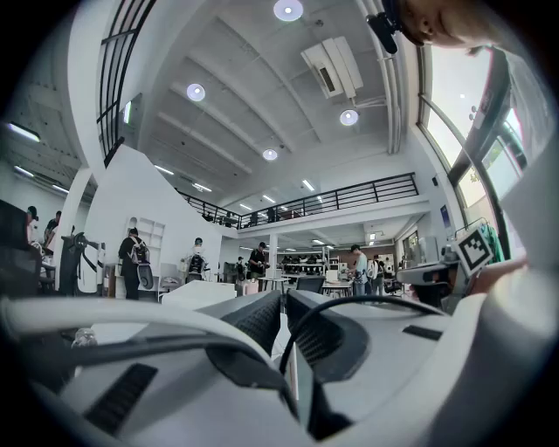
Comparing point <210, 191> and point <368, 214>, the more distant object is point <210, 191>.
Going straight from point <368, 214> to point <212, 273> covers 5.1 meters.
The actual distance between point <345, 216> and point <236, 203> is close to 7.4 meters.
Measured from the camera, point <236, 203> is 9.0 meters away.
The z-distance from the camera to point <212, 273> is 3.9 meters.
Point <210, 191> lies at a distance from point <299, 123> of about 7.0 meters.
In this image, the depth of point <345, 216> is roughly 3.8 meters.
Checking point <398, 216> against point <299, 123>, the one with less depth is point <398, 216>.
